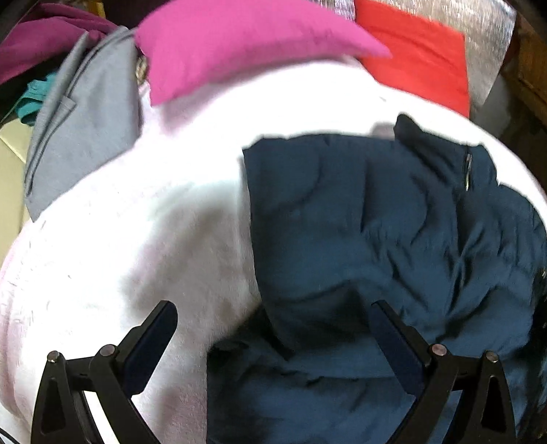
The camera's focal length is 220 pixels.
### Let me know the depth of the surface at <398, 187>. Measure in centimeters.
approximately 20.0 centimeters

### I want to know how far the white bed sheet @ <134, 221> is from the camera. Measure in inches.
approximately 8.1 inches

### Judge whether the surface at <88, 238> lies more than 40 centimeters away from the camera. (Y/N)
N

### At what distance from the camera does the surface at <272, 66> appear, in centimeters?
approximately 31.0 centimeters

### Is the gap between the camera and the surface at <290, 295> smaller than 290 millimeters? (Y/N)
Y

